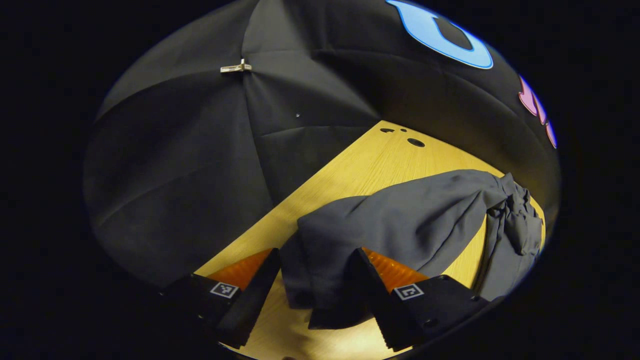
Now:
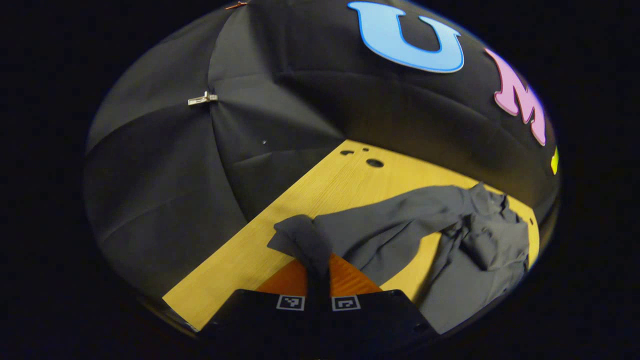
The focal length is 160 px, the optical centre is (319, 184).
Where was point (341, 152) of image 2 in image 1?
[381, 129]
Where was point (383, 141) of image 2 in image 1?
[419, 124]
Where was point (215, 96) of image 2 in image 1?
[249, 66]
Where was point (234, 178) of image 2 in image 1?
[263, 153]
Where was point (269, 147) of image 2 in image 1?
[302, 121]
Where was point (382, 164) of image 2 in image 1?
[422, 144]
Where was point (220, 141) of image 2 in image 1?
[252, 111]
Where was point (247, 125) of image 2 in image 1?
[282, 97]
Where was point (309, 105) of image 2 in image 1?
[349, 83]
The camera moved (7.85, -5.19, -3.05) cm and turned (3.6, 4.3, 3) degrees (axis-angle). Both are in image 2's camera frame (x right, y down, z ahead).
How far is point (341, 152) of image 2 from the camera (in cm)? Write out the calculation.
In image 1: (381, 129)
Lens distortion: too large to triangulate
Estimated depth ≈ 52.4 cm
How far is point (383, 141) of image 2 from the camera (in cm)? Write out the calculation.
In image 1: (419, 124)
Lens distortion: too large to triangulate
Estimated depth ≈ 48.9 cm
